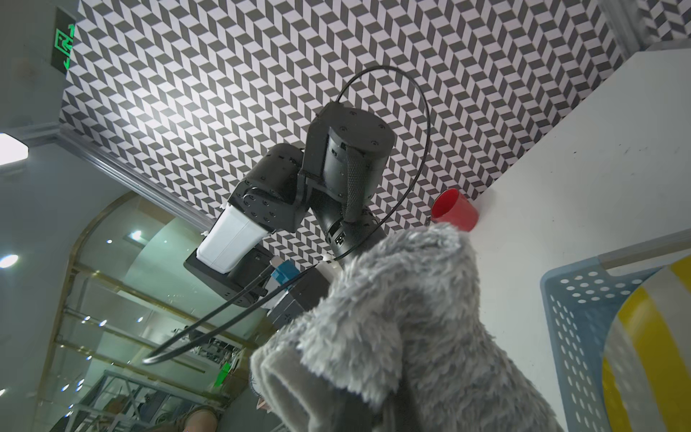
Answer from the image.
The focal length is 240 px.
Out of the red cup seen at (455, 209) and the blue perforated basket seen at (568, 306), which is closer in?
the blue perforated basket
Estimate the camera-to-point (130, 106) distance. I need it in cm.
about 55.6cm
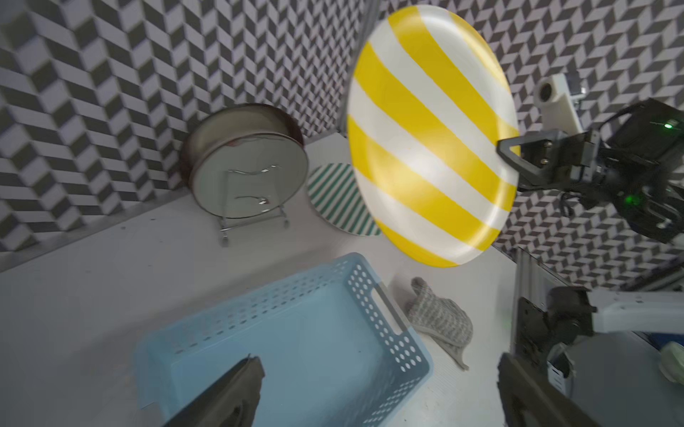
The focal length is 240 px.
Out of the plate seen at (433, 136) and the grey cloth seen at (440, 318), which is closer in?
the plate
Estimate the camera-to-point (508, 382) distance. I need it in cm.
about 7.8cm
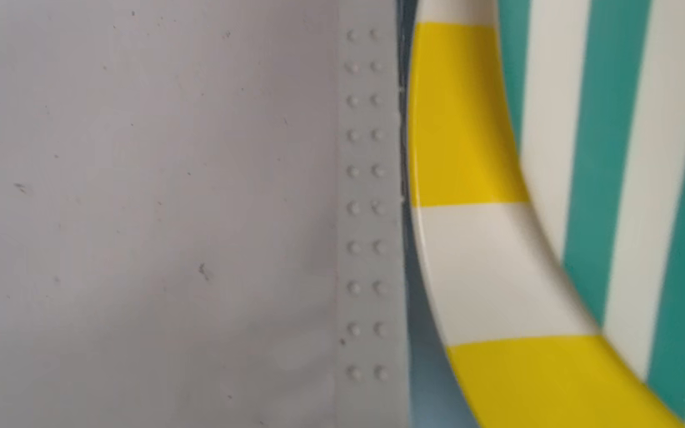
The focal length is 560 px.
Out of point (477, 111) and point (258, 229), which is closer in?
point (477, 111)
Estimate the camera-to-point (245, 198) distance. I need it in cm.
about 18.8cm
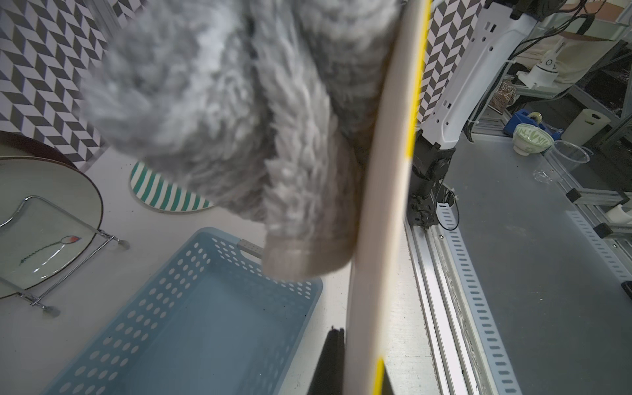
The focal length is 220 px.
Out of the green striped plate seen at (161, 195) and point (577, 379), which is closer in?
point (577, 379)
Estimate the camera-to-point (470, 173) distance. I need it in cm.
about 59.6cm
